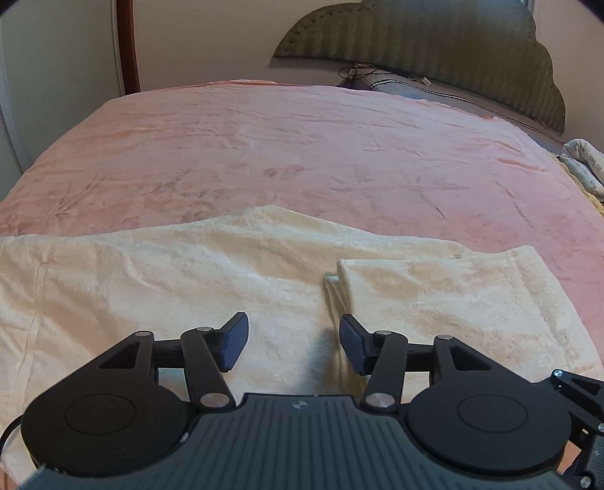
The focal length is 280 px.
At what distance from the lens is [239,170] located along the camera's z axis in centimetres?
31.2

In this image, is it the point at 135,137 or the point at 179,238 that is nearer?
the point at 179,238

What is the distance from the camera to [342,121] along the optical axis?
17.45 inches

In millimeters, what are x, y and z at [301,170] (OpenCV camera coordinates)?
(2, -100, 324)

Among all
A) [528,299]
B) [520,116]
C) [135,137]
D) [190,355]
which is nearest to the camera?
[190,355]

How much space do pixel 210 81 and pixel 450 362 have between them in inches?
60.90

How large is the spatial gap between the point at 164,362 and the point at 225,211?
0.192 m

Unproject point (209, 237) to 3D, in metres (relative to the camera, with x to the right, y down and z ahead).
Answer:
(-0.071, -0.013, 0.214)

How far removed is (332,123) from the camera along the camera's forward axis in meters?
0.431

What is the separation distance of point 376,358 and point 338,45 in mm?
1440

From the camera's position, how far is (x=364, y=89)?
0.987 metres

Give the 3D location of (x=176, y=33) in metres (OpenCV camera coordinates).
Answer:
(-0.616, -1.112, 0.984)

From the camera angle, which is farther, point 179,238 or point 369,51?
point 369,51

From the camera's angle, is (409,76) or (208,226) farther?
(409,76)

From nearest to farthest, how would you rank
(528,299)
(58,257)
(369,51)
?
(58,257) < (528,299) < (369,51)

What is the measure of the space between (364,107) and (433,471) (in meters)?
0.592

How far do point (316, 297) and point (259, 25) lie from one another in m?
1.407

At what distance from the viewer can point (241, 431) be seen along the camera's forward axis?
5.1 centimetres

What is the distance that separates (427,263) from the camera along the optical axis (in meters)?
0.203

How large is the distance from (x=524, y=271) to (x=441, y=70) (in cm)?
147.3

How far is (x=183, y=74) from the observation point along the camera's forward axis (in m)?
1.155

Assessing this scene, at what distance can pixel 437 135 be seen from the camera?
0.458m

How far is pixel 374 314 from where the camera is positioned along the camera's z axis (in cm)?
16.2
